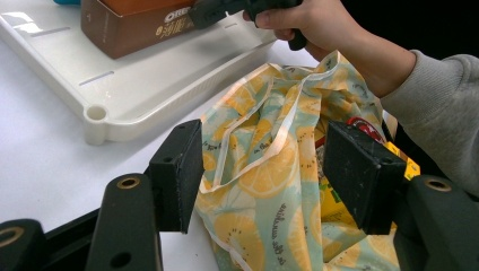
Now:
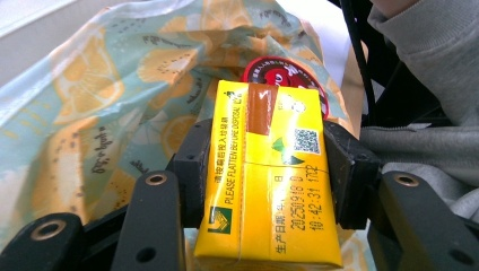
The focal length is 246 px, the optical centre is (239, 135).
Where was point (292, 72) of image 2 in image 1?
[371, 130]
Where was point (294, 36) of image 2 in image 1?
[366, 104]
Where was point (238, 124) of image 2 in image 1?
hidden
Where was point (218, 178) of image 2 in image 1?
hidden
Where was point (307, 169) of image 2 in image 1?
hidden
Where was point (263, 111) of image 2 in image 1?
hidden
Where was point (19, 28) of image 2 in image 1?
[226, 63]
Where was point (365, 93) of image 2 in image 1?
hidden
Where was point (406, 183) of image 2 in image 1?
on the gripper
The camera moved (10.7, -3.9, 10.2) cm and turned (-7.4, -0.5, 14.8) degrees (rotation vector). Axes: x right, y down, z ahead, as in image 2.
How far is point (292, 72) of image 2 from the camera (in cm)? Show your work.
In image 1: (371, 130)
Lens distortion: small
With the camera's turn undone = (371, 130) rotated by (7.4, 0.5, -14.8) degrees = (366, 63)
Disparity in x = 366 - 292 = 74 px
Pixels from centre = 366 - 239 = 127 px
Depth = (focal length * move right - pixels from centre * move ahead) / disparity = (246 * 10.7 - 127 * 10.2) / 74 = (2632.2 - 1295.4) / 74 = 1336.8 / 74 = 18.1 cm
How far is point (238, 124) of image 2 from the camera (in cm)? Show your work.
In image 1: hidden, so can't triangulate
Estimated depth ≈ 9.7 cm
